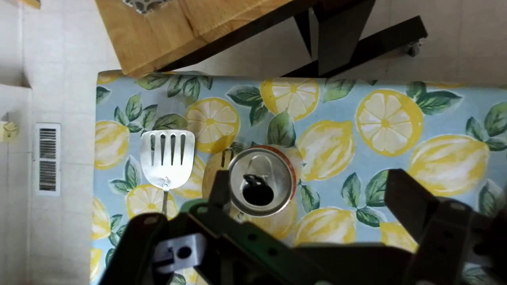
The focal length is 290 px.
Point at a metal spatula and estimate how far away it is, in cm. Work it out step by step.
Location: (168, 145)
Opposite edges: (142, 170), (191, 173)
Size in the image = sqrt((191 - 142)^2 + (173 - 170)^2) = 49 px
Actual size: about 6.7 cm
Depth = focal length * actual size / size in the image = 290 * 6.7 / 49 = 39.7 cm
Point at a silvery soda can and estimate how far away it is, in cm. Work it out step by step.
Location: (261, 170)
Opposite edges: (261, 145), (263, 216)
Size in the image = sqrt((263 - 261)^2 + (216 - 145)^2) = 71 px
Actual size: about 5.5 cm
Depth = focal length * actual size / size in the image = 290 * 5.5 / 71 = 22.5 cm
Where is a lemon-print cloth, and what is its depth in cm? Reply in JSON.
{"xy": [353, 129], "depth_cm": 35.7}
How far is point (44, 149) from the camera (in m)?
1.383
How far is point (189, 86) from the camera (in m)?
0.398
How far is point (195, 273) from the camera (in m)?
0.408
